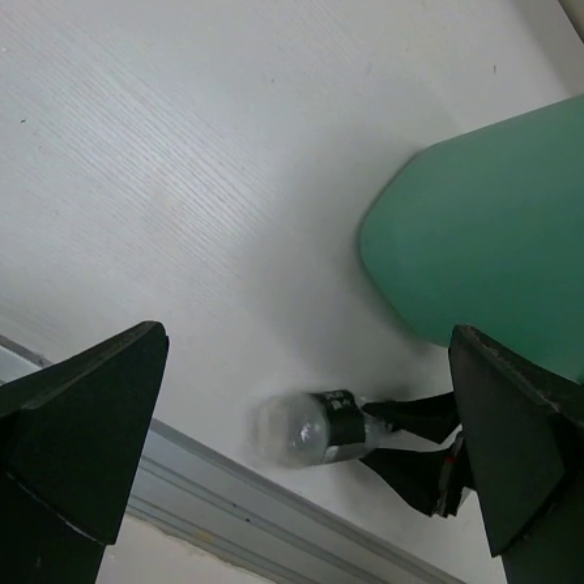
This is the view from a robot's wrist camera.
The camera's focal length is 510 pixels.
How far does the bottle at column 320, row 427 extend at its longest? 113 mm
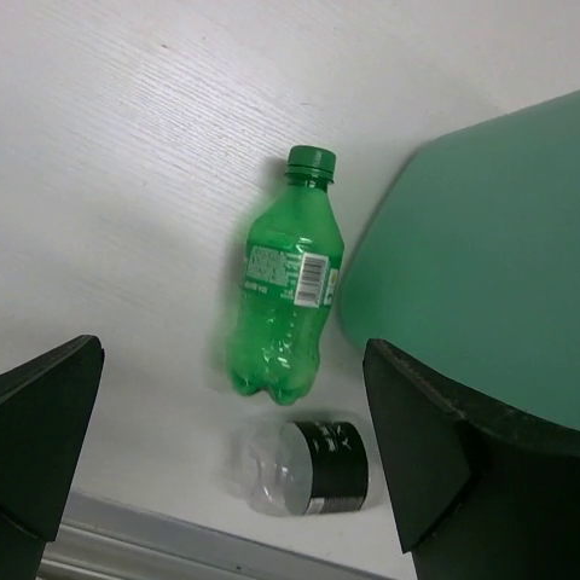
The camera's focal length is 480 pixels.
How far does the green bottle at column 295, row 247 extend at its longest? 152 mm
